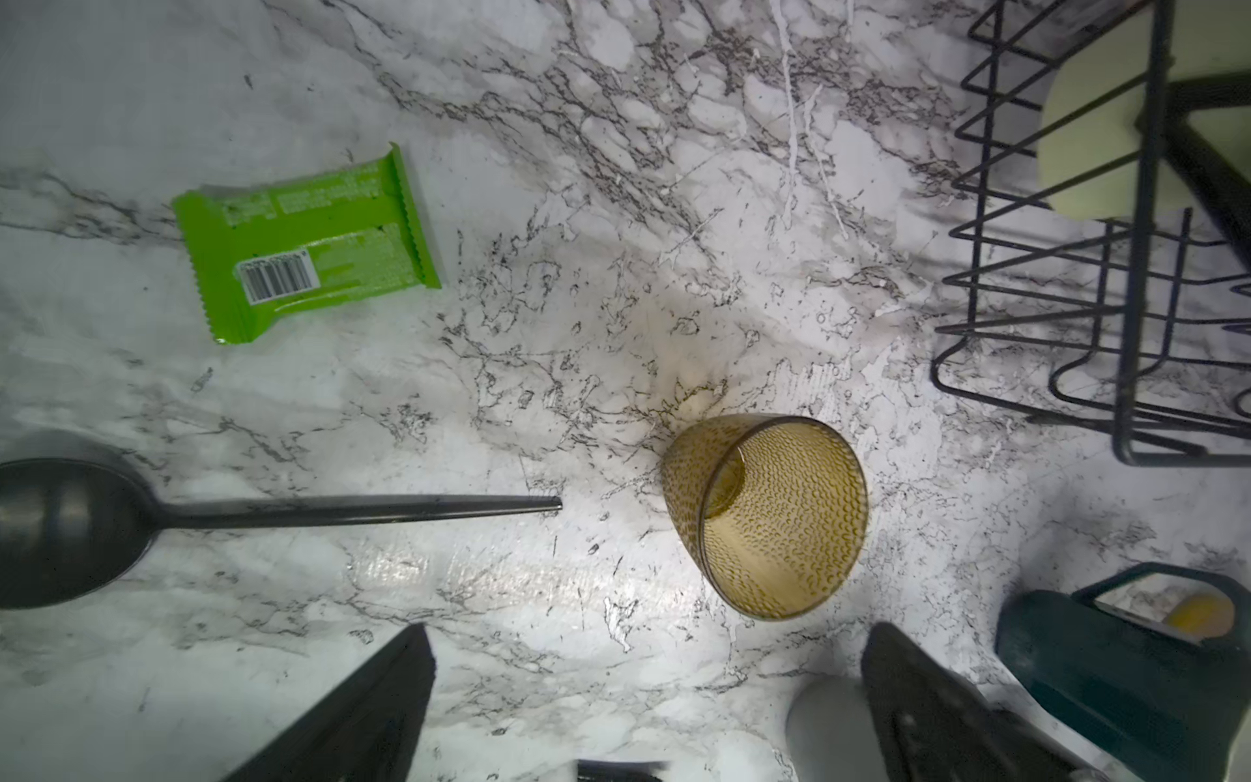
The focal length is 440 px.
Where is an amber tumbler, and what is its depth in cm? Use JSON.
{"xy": [766, 498], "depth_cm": 22.7}
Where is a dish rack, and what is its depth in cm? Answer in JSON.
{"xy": [1140, 330], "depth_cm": 15.1}
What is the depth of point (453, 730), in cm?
21.3
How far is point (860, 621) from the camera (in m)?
0.279
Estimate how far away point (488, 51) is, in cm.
19.4
